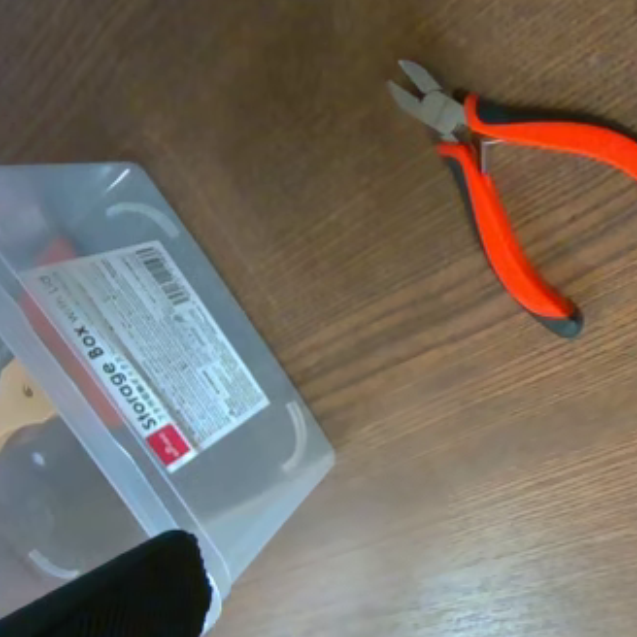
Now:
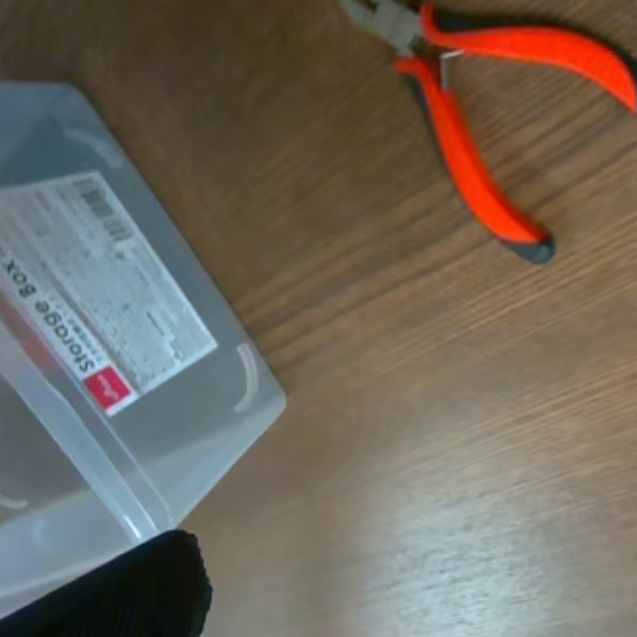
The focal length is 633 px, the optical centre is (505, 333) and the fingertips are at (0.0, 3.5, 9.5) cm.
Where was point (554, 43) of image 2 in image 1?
[588, 137]
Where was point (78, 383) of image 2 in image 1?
[141, 440]
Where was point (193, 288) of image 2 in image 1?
[246, 349]
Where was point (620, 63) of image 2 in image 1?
out of view
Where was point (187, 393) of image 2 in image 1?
[241, 449]
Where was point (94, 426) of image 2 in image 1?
[155, 481]
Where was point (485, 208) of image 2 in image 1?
[516, 282]
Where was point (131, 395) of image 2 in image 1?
[190, 452]
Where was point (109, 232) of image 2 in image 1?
[168, 295]
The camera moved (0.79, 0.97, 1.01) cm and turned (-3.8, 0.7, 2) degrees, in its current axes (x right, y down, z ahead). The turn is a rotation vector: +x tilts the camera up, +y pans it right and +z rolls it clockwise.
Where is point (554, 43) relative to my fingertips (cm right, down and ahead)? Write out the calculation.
In image 1: (588, 137)
Lens distortion: small
Corrected for the turn = (588, 137) rotated by (3.8, -0.7, -2) degrees = (574, 88)
Shift in y = 88 - 43 = 45 px
Pixels from centre = 88 - 333 = -245 px
Depth = (focal length × move down - pixels from centre × move ahead) / shift = (633 × 0.97 - (-245) × 1.01) / 45 = (614.01 - (-247.45)) / 45 = 861.46 / 45 = 19.1 cm
Right of the camera = (x - centre x) × depth / focal length = (554 - 505) × 19.1 / 633 = 1.5 cm
Down from the camera = (y - centre y) × depth / focal length = (43 - 333) × 19.1 / 633 = -8.8 cm
Offset = (right, down, depth) - fingertips = (1.5, -8.8, 19.1) - (0.0, 3.5, 9.5) = (1.5, -12.3, 9.6) cm
Between the fingers? no
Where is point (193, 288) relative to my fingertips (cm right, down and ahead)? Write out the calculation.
In image 1: (246, 349)
Lens distortion: too large to triangulate
Depth ≈ 26.9 cm
Right of the camera = (x - centre x) × depth / focal length = (193 - 505) × 26.9 / 633 = -13.3 cm
Down from the camera = (y - centre y) × depth / focal length = (288 - 333) × 26.9 / 633 = -1.9 cm
Offset = (right, down, depth) - fingertips = (-13.3, -1.9, 26.9) - (0.0, 3.5, 9.5) = (-13.3, -5.4, 17.4) cm
Between the fingers? no
